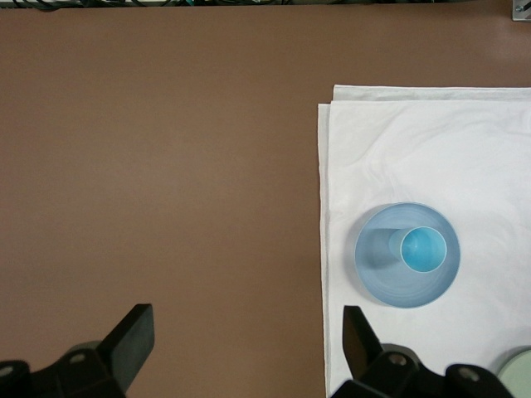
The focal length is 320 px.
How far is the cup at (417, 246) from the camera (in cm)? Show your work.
True size: about 7.7 cm
Edges: (415, 227), (421, 271)
Apparent size = sqrt((421 - 415)^2 + (271 - 227)^2) = 44 px
Depth = focal length * true size / apparent size = 320 * 7.7 / 44 = 56.0 cm
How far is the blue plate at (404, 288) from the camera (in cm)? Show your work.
True size: about 19.6 cm
Edges: (407, 202), (407, 307)
Apparent size = 307 - 202 = 105 px
Depth = focal length * true size / apparent size = 320 * 19.6 / 105 = 59.7 cm
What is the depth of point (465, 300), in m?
0.615
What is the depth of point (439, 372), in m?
0.613
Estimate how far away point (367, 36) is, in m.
0.610
